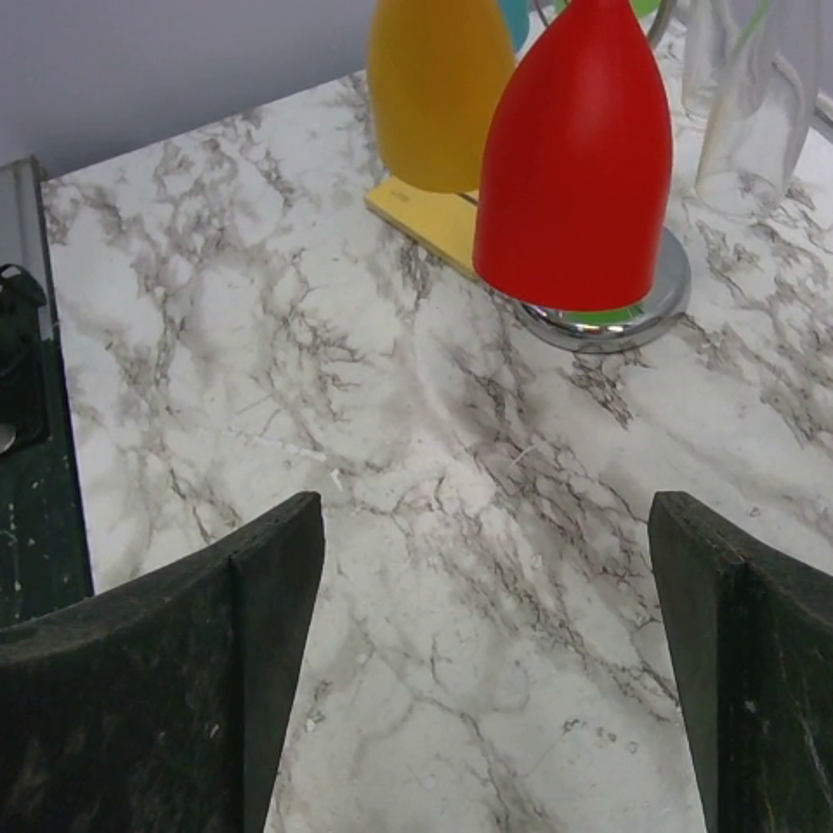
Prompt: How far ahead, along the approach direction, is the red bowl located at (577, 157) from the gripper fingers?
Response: roughly 14.9 cm

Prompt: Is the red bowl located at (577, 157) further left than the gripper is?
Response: no

